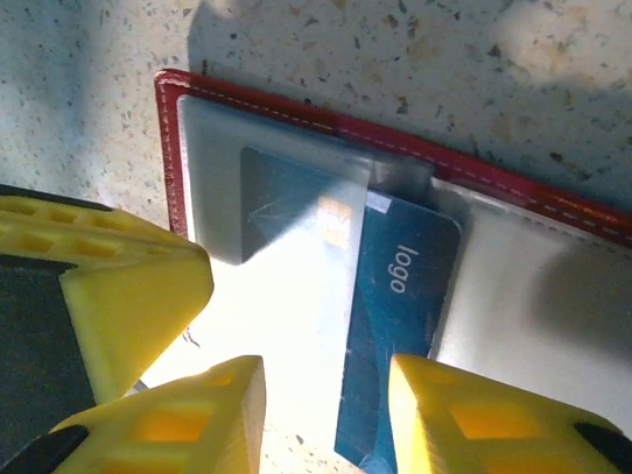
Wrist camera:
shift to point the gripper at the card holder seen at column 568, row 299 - right: 4.1 cm, then up: 2.4 cm
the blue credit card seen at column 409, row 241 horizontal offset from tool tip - right: 1.7 cm
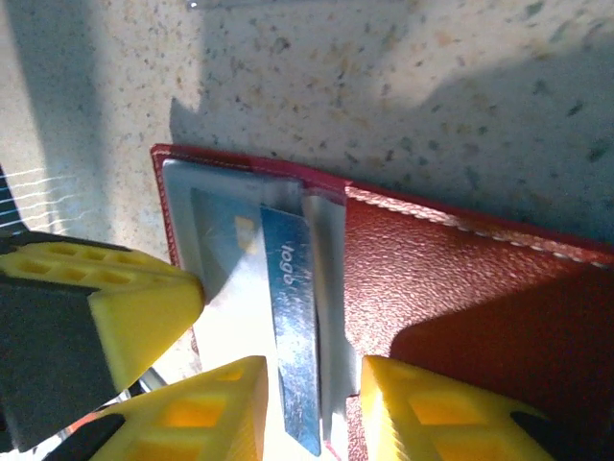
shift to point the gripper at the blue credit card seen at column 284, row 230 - left: 0.8 cm, then up: 2.9 cm
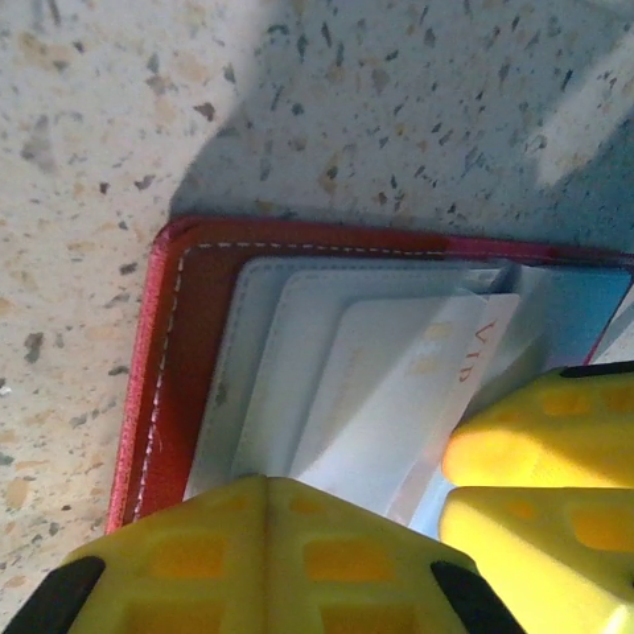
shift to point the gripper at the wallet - right: 0.5 cm, then up: 3.1 cm
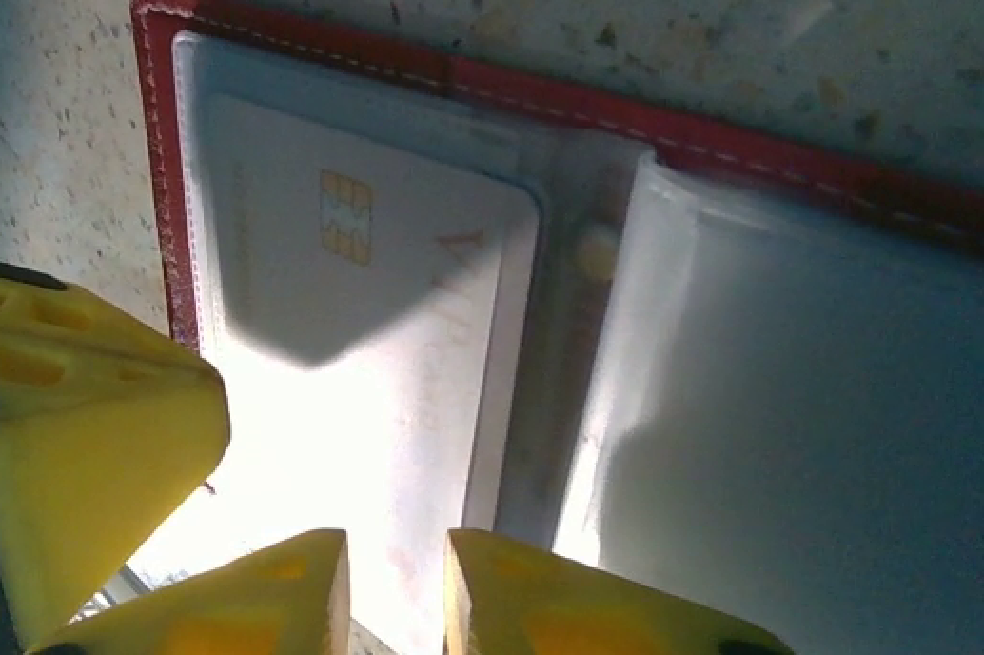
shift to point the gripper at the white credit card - left: 0.4 cm, then up: 3.2 cm
